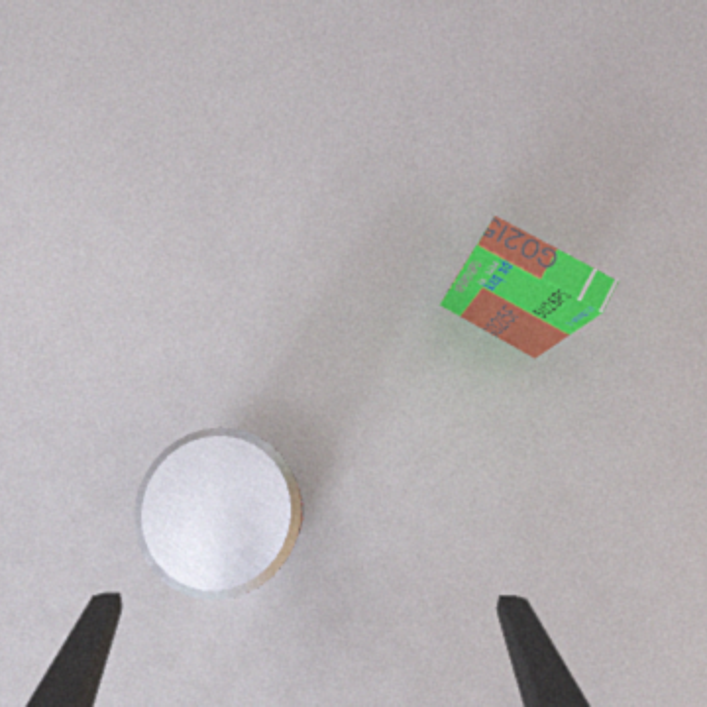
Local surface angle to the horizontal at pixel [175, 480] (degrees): 0°
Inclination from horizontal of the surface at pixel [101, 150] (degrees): 0°
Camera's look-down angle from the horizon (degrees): 74°
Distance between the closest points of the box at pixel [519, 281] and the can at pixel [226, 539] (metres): 0.144 metres
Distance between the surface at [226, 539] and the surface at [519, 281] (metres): 0.193 metres
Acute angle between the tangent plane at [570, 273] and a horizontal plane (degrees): 0°
